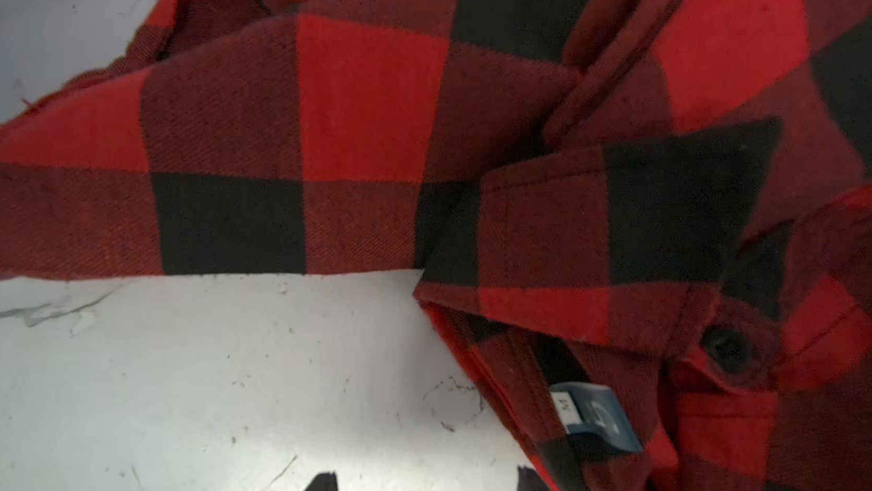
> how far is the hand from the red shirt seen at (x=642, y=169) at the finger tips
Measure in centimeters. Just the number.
9.8
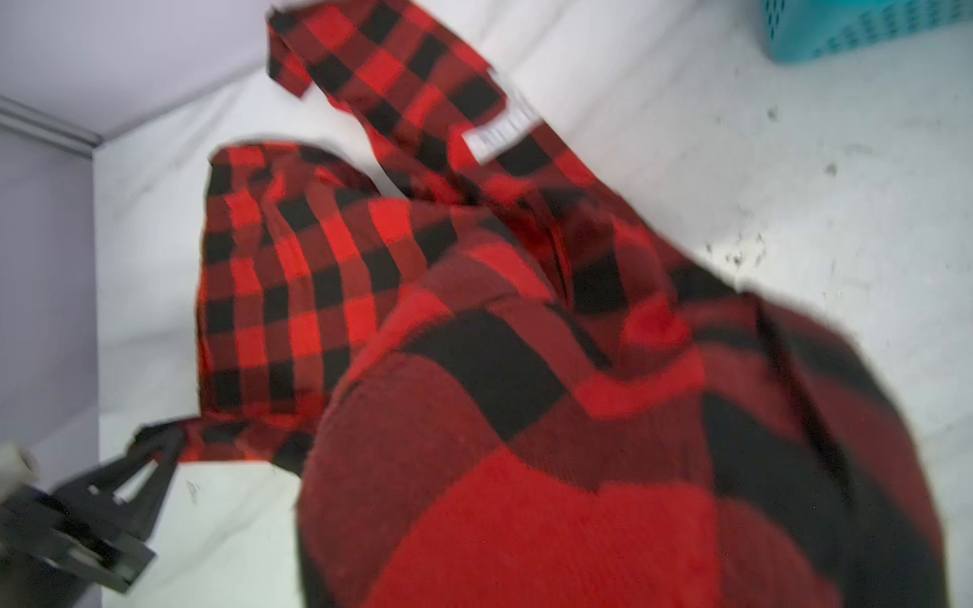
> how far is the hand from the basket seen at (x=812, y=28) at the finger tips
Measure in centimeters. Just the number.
31.9
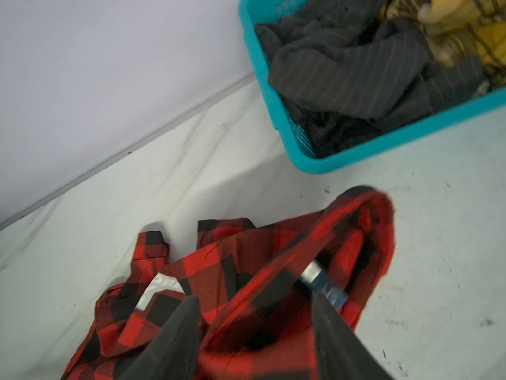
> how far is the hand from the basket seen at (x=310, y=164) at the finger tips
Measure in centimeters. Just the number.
14.5
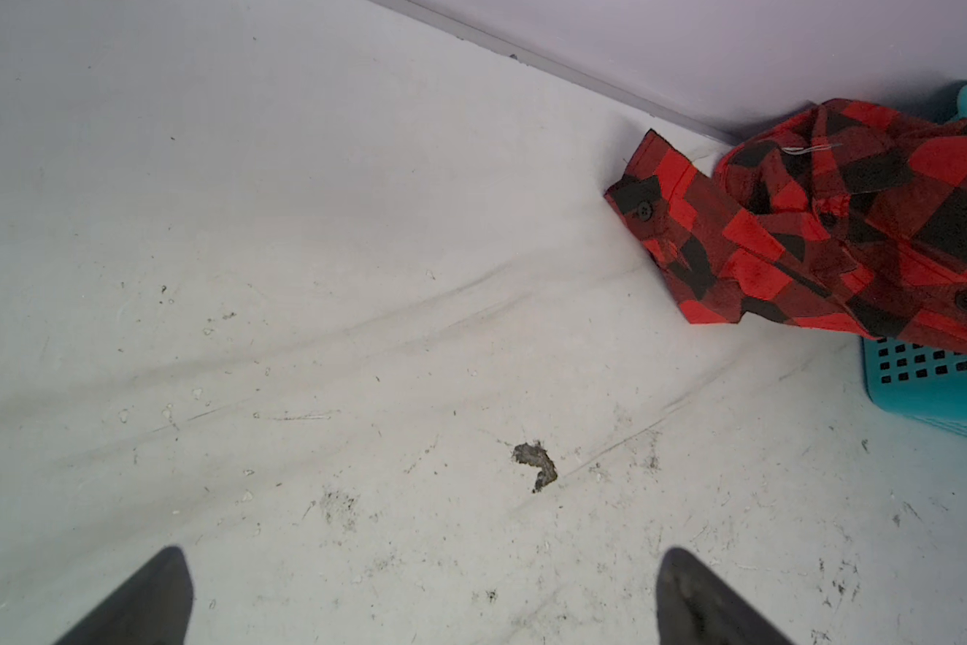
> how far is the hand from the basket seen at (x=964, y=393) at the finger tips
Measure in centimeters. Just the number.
43.9
